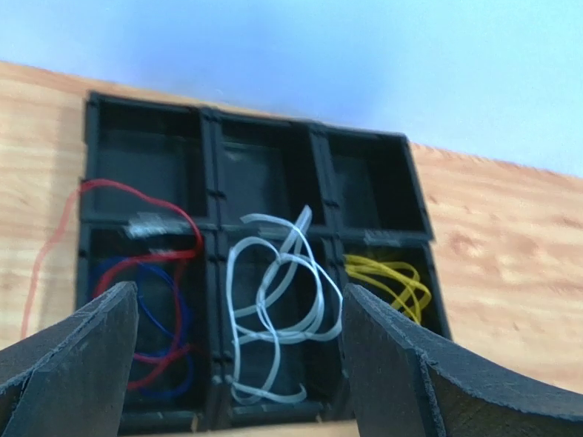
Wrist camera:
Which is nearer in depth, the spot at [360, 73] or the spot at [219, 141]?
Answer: the spot at [219, 141]
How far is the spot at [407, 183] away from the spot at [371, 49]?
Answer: 6.1 in
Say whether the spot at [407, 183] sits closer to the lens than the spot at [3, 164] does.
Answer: no
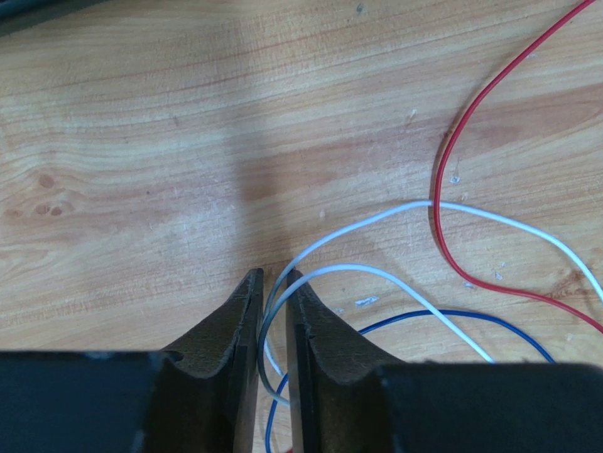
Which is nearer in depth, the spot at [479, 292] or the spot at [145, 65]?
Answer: the spot at [145, 65]
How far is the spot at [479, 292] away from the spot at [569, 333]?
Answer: 1.6 in
